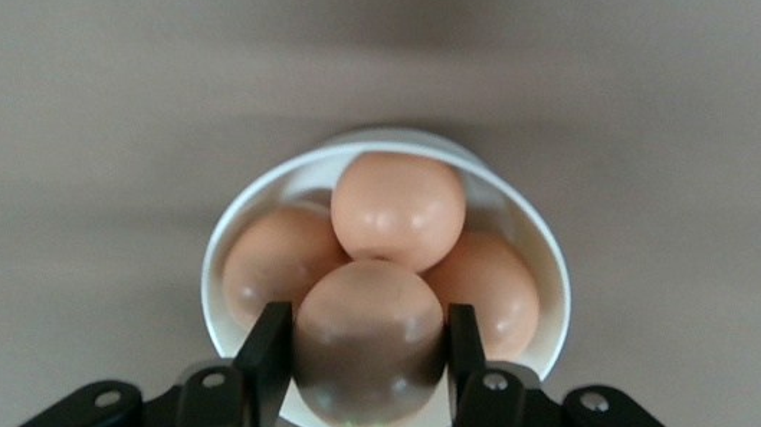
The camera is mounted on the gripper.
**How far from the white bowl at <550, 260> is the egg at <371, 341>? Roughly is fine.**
Estimated: 0.07m.

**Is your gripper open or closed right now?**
Your gripper is partly open, with its two fingers on either side of an egg.

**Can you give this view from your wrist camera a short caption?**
Robot gripper with brown eggs and a white bowl

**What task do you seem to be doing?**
You seem to be picking up an egg from a white bowl or placing one into it.

